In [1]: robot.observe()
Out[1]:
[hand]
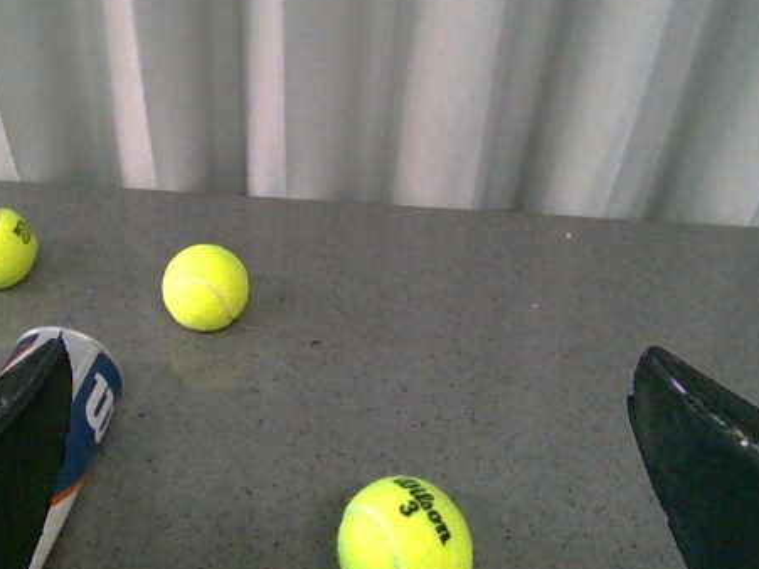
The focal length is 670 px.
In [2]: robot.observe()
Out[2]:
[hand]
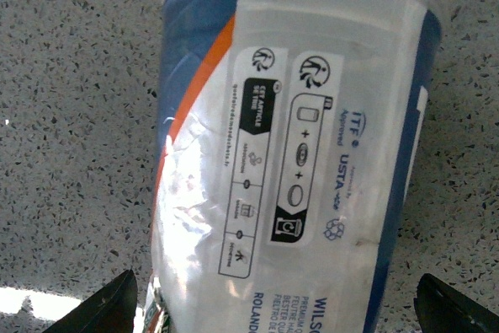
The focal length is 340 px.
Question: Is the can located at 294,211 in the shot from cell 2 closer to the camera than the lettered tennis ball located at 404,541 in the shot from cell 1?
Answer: Yes

